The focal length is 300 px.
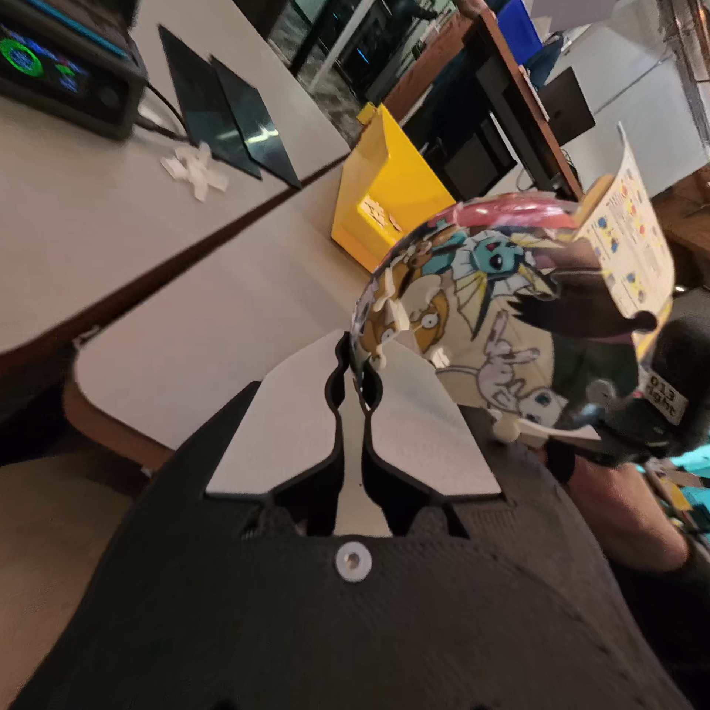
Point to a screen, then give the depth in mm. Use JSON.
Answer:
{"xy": [57, 69], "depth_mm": 163}

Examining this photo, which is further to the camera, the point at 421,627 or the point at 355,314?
the point at 355,314

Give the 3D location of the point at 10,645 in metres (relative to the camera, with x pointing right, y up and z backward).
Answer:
(-0.149, -0.126, -0.129)

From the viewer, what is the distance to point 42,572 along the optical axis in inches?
5.65

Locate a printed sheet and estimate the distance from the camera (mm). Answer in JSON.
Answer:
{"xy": [630, 230], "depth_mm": 537}

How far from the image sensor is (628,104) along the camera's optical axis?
11.015 feet

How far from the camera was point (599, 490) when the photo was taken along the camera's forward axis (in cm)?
24.2

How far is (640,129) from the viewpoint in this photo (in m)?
3.452

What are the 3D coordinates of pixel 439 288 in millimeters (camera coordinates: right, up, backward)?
(23, 18, -80)

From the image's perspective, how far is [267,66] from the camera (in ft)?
1.717

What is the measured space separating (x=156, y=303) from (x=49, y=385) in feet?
0.195

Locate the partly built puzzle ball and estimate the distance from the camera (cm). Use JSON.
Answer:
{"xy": [491, 307], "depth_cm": 7.4}

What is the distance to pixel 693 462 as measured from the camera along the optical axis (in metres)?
3.799

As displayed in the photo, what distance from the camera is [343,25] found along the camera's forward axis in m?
4.220

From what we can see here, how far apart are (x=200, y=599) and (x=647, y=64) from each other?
17.694ft

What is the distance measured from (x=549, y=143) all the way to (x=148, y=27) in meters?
1.719

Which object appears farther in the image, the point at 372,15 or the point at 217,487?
the point at 372,15

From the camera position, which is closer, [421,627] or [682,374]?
[421,627]

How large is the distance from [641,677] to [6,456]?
0.776 feet

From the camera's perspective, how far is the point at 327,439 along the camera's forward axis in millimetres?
75
